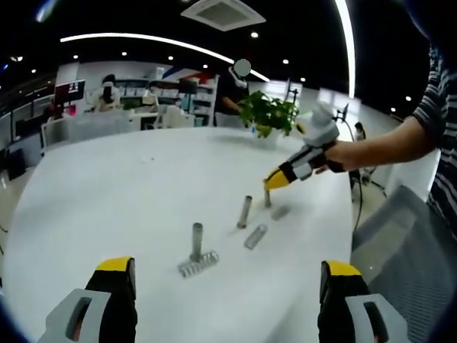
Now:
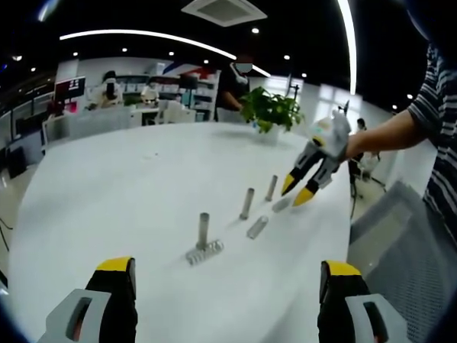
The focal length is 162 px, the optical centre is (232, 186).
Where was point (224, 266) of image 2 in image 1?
[220, 278]
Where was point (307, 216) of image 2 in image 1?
[308, 223]
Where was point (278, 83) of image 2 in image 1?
[277, 88]
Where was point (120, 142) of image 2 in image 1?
[117, 147]
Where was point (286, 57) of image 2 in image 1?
[285, 61]
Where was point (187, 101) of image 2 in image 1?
[186, 106]
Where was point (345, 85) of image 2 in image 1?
[344, 89]
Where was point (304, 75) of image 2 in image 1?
[302, 79]
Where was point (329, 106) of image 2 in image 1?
hidden
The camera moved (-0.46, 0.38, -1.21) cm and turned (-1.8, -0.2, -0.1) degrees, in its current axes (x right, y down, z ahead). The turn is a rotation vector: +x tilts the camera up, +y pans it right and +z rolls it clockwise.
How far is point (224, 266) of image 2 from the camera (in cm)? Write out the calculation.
Match in image 1: (220, 278)
Lens distortion: too large to triangulate
Depth by eye ≈ 19.1 cm
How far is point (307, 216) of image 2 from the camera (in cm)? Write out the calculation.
Match in image 1: (308, 223)
Lens distortion: too large to triangulate
Depth by eye ≈ 31.9 cm
